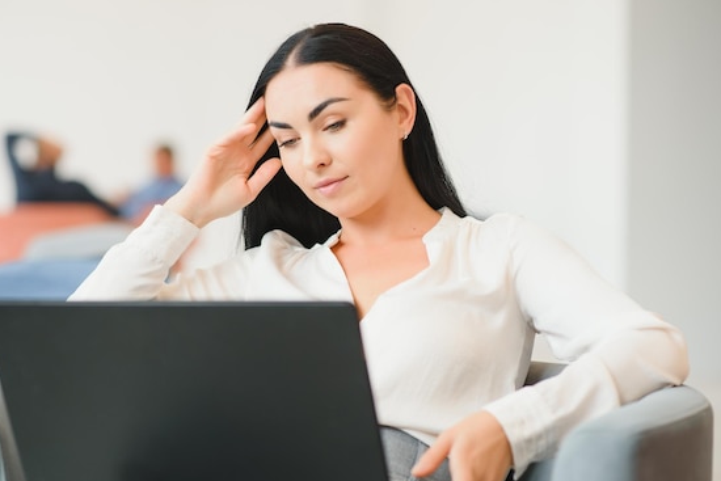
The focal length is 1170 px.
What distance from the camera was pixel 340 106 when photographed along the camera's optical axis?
69.7 inches

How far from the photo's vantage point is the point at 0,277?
11.4 feet

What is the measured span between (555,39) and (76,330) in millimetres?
5362

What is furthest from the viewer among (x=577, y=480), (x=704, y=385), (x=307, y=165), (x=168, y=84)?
(x=168, y=84)

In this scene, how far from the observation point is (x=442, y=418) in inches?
64.0

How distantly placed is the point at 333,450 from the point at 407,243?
2.34ft

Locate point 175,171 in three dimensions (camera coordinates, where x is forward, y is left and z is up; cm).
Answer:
(783, 124, 47)

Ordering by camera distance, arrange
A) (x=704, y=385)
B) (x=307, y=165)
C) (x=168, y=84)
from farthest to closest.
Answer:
(x=168, y=84), (x=704, y=385), (x=307, y=165)

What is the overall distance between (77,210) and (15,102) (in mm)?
804

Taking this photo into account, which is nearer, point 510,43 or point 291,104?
point 291,104

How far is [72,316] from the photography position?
1261 millimetres

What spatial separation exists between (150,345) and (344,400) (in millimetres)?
221

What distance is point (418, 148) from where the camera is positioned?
1.95m

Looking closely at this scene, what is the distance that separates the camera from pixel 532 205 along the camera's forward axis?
6584mm

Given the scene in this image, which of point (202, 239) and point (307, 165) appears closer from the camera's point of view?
point (307, 165)

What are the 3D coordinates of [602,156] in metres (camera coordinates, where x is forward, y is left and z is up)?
(5.98, -1.24, 0.43)

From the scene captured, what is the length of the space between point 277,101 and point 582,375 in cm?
67

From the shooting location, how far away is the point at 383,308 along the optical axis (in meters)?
1.70

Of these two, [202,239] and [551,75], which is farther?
[202,239]

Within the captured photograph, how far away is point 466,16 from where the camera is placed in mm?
6800

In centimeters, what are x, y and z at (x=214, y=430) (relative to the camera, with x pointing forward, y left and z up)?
(125, 16, -20)

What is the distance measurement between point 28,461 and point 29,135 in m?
6.58

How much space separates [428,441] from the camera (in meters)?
1.62
